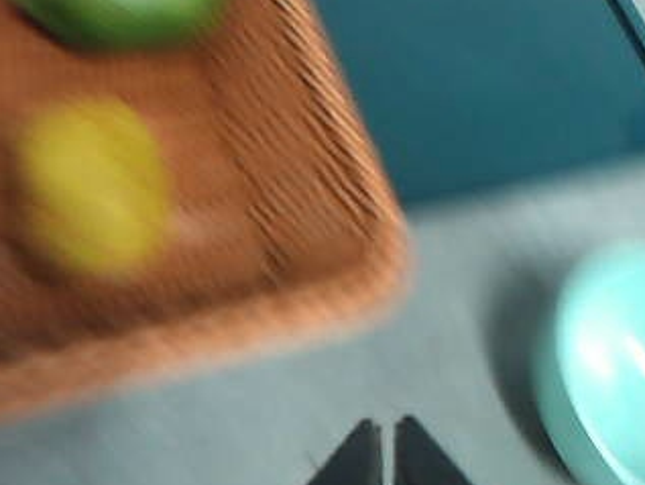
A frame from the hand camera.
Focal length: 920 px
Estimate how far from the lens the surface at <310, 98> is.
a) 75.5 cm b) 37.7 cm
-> b
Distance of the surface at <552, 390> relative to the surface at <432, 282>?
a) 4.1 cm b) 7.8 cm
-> b
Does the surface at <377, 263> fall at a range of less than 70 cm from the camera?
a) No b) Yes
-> b
